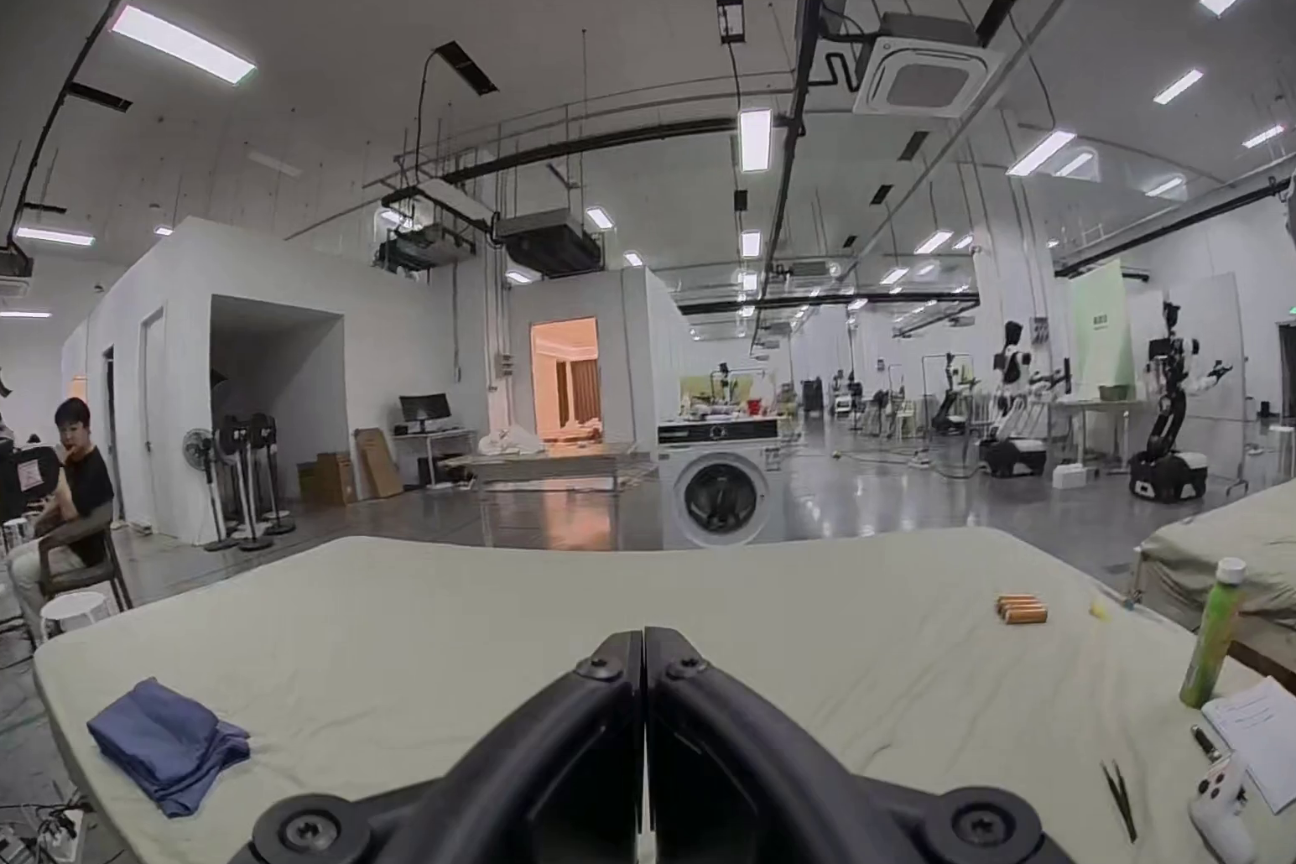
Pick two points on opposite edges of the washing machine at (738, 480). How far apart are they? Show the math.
Actual span ≈ 58.9 cm
Edge pixels: (662, 485), (782, 478)
Span in the image = √((782 − 662)² + (485 − 478)²) = 120 px
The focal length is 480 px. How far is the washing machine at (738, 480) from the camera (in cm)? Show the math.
Distance from the camera = focal length × actual span / span in the image = 480 × 58.9 / 120 = 235.6 cm
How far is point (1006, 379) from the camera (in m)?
4.017
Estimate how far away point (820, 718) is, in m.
0.483
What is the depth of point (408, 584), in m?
1.011
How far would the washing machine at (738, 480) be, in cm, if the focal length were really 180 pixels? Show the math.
Distance from the camera = focal length × actual span / span in the image = 180 × 58.9 / 120 = 88.3 cm
